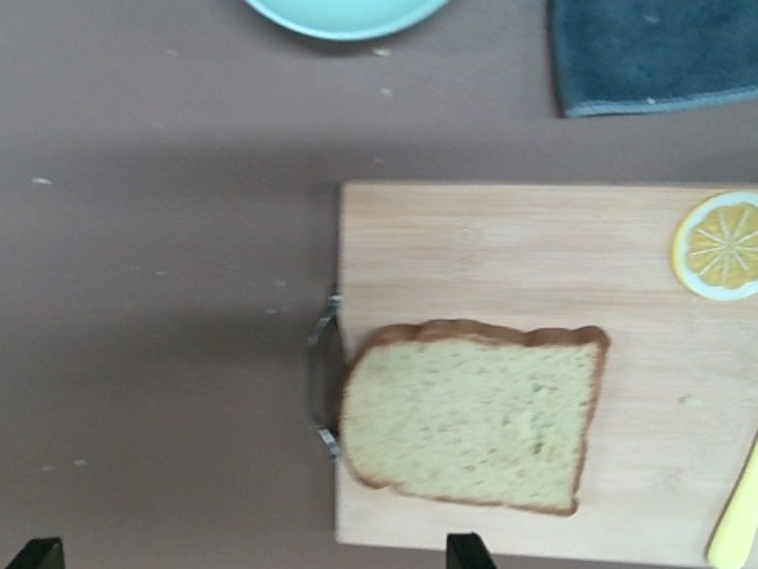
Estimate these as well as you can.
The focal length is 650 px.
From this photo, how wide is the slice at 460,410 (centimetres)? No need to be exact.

The slice at 460,410: about 14 cm.

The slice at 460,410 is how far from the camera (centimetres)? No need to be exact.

It's roughly 37 cm from the lens.

